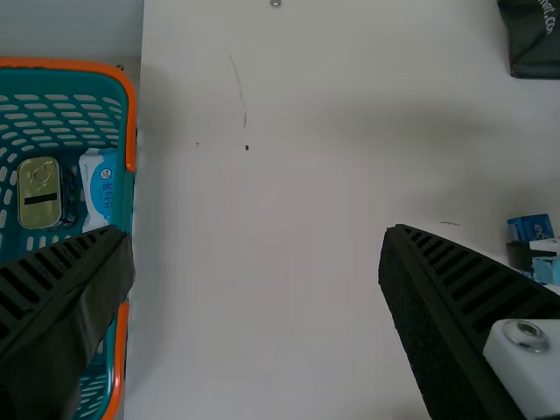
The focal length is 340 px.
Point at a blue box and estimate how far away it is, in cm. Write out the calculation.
Position in the image: (528, 227)
Endpoints: (528, 216), (532, 239)
Size in pixels = sqrt((532 - 528)^2 + (239 - 216)^2) = 23 px
True size: about 2.6 cm
Distance = focal length * true size / size in pixels = 340 * 2.6 / 23 = 38.4 cm
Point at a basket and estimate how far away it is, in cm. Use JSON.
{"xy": [63, 107], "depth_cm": 42.7}
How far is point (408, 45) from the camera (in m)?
0.459
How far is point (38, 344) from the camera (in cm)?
6.6
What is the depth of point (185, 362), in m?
0.352
